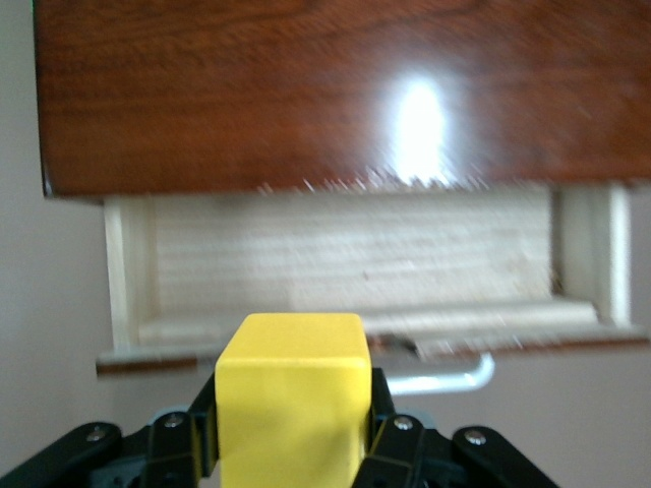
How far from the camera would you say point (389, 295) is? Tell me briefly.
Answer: Estimated at 0.297m.
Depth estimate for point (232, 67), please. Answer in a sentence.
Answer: I'd estimate 0.201m.
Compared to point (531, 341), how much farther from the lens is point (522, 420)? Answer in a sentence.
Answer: Point (522, 420) sits 0.200m further back.
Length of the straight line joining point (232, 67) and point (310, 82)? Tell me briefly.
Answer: Somewhere around 0.041m.
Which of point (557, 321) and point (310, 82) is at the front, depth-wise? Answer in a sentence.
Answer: Point (310, 82) is the nearer one.
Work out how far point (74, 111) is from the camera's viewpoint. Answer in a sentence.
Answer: Its depth is about 0.197m.
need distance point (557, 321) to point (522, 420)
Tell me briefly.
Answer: Straight line: 0.235m.
